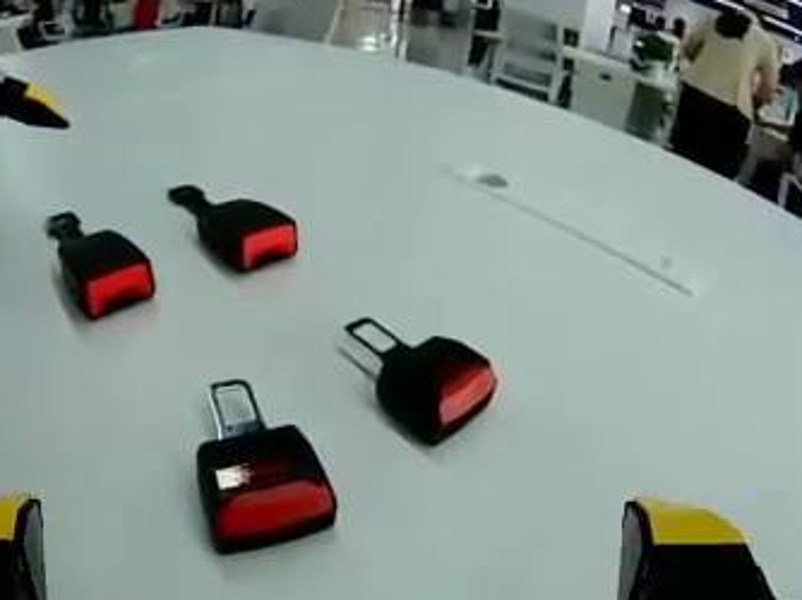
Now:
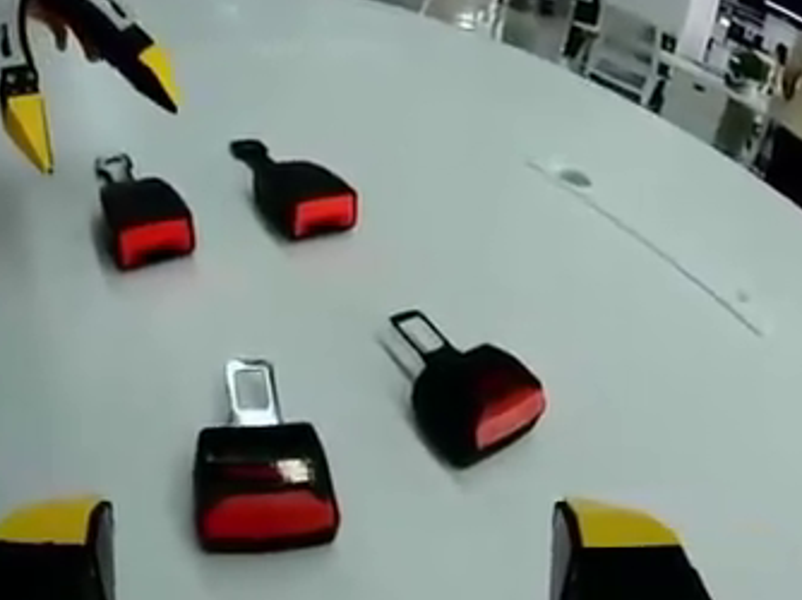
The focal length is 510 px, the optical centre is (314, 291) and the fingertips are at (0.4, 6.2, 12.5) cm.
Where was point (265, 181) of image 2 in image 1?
[208, 222]
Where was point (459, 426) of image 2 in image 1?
[424, 409]
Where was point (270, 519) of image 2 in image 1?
[275, 513]
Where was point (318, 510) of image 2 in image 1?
[317, 498]
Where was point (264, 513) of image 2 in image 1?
[269, 508]
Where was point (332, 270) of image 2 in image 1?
[283, 293]
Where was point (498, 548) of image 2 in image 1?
[478, 510]
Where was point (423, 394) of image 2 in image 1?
[387, 388]
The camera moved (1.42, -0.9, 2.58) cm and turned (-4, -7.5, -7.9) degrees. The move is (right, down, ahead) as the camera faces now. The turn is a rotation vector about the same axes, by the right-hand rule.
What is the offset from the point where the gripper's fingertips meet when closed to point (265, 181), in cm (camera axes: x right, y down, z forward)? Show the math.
Same point in image 1: (208, 222)
Lens distortion: small
With the camera's turn undone = (208, 222) rotated by (4, 7.5, 7.9) degrees = (288, 178)
Parallax in x = 288 - 265 = 23 px
Pixels from centre = 288 - 314 = -26 px
Depth = (focal length * move right - pixels from centre * move ahead) / parallax = (510 * 1.42 - (-26) * 2.58) / 23 = (724.2 - (-67.08)) / 23 = 791.28 / 23 = 34.4 cm
Right of the camera ~ -3.4 cm
Down from the camera ~ -7.6 cm
Offset = (right, down, depth) - fingertips = (-3.4, -7.6, 34.4) - (0.4, 6.2, 12.5) = (-3.8, -13.8, 21.9) cm
Would closing now pinch that exact spot? no
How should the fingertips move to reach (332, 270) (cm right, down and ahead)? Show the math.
Same point in image 1: (283, 293)
Lens distortion: small
With the camera's turn undone = (283, 293) rotated by (4, 7.5, 7.9) degrees = (352, 258)
Parallax in x = 352 - 332 = 20 px
Pixels from centre = 352 - 314 = 38 px
Depth = (focal length * move right - pixels from centre * move ahead) / parallax = (510 * 1.42 - 38 * 2.58) / 20 = (724.2 - 98.04) / 20 = 626.16 / 20 = 31.3 cm
Right of the camera = (x - centre x) * depth / focal length = (332 - 314) * 31.3 / 510 = 1.1 cm
Down from the camera = (y - centre y) * depth / focal length = (270 - 291) * 31.3 / 510 = -1.3 cm
Offset = (right, down, depth) - fingertips = (1.1, -1.3, 31.3) - (0.4, 6.2, 12.5) = (0.7, -7.5, 18.8) cm
Would closing now pinch that exact spot? no
